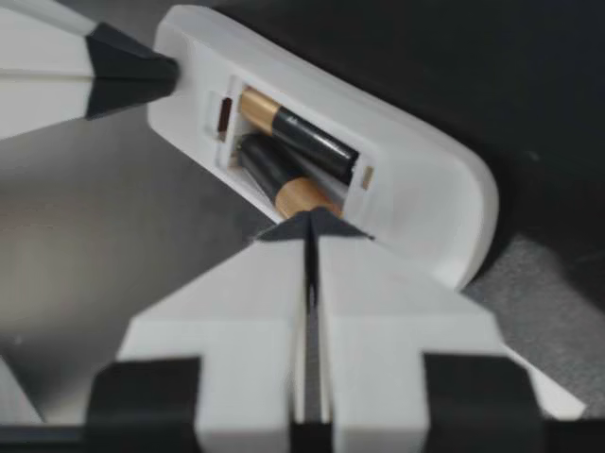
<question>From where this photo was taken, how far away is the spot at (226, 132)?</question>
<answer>19.9cm.</answer>
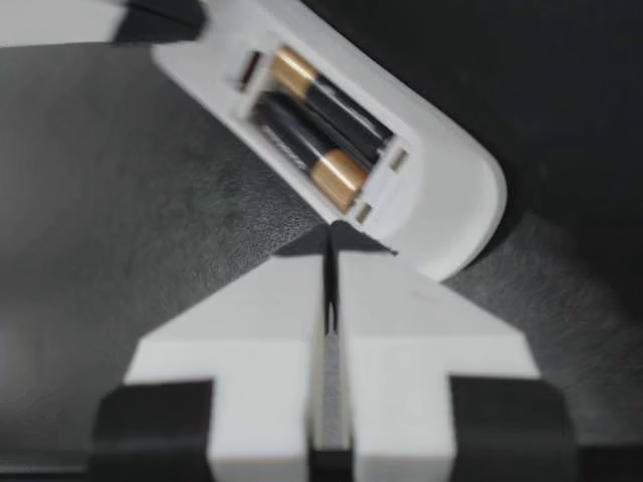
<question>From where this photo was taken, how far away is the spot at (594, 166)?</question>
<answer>17.7cm.</answer>
